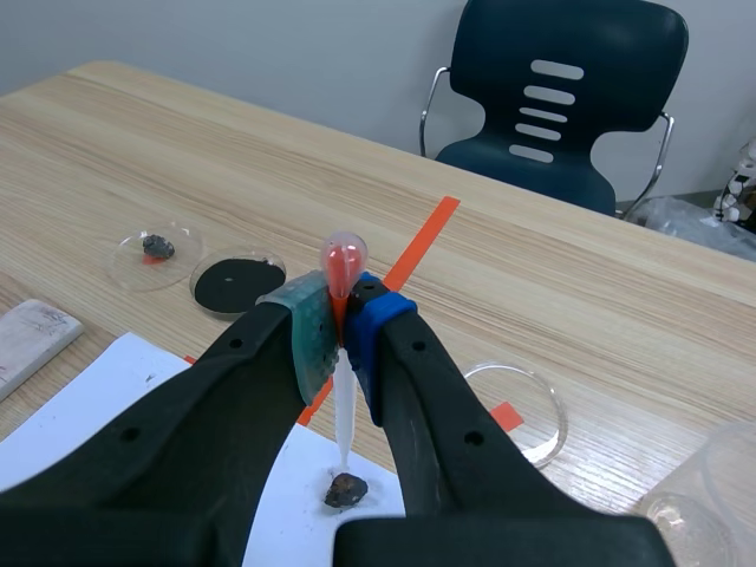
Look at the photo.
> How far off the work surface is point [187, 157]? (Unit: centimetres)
Its height is 0.0 centimetres.
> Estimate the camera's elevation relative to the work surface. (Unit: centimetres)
It's 33.9 centimetres up.
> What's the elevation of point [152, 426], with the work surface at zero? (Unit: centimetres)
It's 27.5 centimetres up.
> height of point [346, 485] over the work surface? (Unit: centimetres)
It's 2.0 centimetres up.
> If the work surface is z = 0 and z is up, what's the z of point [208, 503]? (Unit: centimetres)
It's 26.0 centimetres up.
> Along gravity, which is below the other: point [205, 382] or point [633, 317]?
It's point [633, 317].
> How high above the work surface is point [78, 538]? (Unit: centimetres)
It's 28.8 centimetres up.
